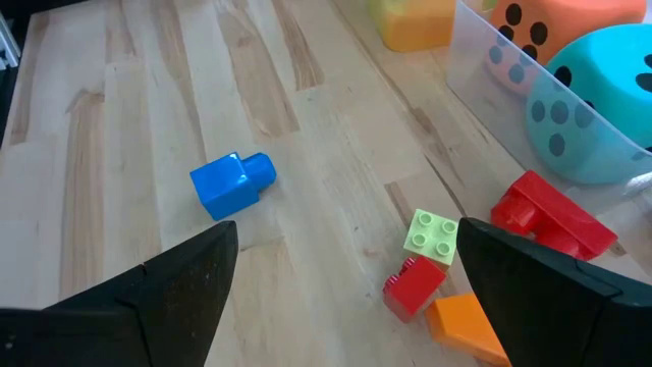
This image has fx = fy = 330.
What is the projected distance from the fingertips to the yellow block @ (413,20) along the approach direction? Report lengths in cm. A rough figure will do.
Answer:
26 centimeters.
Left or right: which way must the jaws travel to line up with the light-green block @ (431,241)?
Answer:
Right.
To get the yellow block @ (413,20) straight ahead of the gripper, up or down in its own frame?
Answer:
Up.
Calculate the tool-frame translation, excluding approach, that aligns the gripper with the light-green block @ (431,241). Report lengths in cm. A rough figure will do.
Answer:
6 centimeters right / 6 centimeters down.
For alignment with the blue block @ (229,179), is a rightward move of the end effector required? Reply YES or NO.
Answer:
NO.
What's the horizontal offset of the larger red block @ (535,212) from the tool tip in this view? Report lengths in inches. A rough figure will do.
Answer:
5 inches right.
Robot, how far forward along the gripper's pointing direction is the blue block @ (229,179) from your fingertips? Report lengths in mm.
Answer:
129 millimeters.
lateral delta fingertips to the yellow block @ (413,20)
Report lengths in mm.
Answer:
75 millimeters right.
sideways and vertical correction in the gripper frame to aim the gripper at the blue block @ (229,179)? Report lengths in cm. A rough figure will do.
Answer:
8 centimeters left / 3 centimeters down.
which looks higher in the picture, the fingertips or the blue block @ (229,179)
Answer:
The blue block @ (229,179).
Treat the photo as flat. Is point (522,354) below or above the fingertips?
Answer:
Below.
